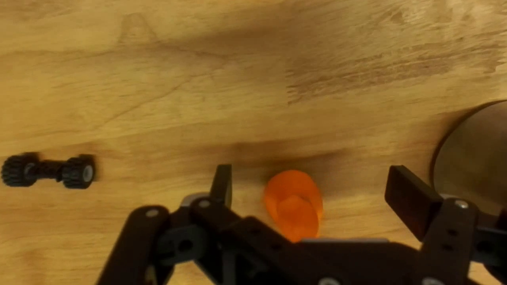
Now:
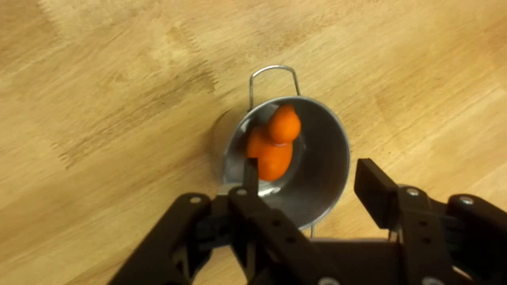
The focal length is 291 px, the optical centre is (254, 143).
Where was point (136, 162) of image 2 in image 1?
[360, 124]
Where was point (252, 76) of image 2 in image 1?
out of view
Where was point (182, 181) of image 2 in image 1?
[395, 164]
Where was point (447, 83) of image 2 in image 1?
out of view
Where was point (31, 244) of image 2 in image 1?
hidden
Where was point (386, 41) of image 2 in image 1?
out of view
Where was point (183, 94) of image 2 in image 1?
[455, 63]
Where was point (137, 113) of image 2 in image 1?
[392, 68]
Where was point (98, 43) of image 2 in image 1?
out of view
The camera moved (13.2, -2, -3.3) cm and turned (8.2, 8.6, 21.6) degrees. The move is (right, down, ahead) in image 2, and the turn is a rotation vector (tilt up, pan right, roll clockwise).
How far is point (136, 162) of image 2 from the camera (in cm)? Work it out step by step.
In image 1: (360, 124)
Lens distortion: small
Corrected for the turn = (360, 124) rotated by (-8.2, -8.6, -21.6) degrees = (307, 137)
Parallax in x = 307 - 136 = 171 px
Pixels from centre = 307 - 254 = 53 px
Depth = (focal length · move right - pixels from centre · move ahead) / parallax = (291 · 13.2 - 53 · (-3.3)) / 171 = (3841.2 - (-174.9)) / 171 = 4016.1 / 171 = 23.5 cm
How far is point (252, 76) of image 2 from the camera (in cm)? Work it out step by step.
In image 1: out of view, so can't triangulate
Depth by eye ≈ 24.8 cm
